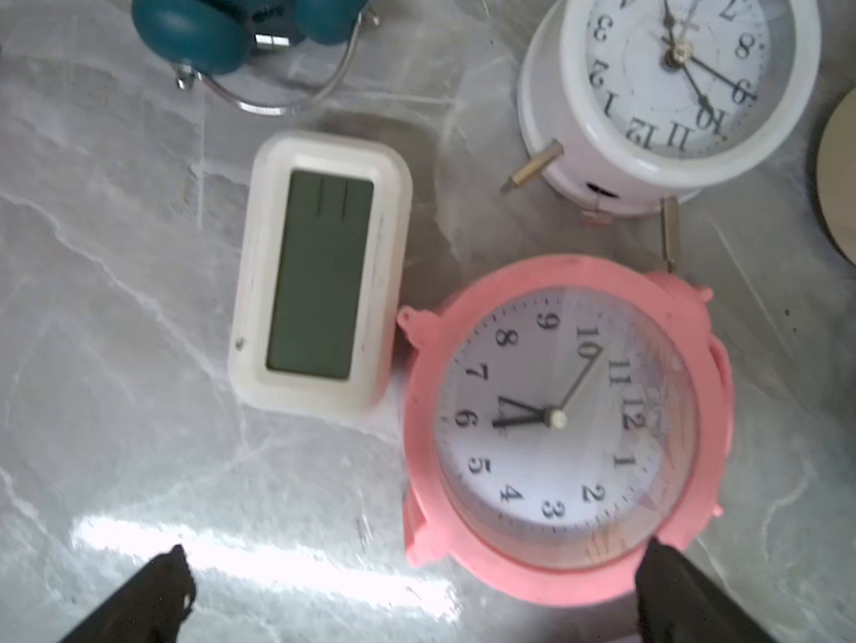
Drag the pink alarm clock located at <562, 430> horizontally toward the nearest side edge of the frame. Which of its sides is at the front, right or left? Right.
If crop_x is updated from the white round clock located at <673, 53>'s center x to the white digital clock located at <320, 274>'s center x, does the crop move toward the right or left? Left.
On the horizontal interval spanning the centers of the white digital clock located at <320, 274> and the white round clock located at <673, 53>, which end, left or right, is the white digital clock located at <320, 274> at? Left.
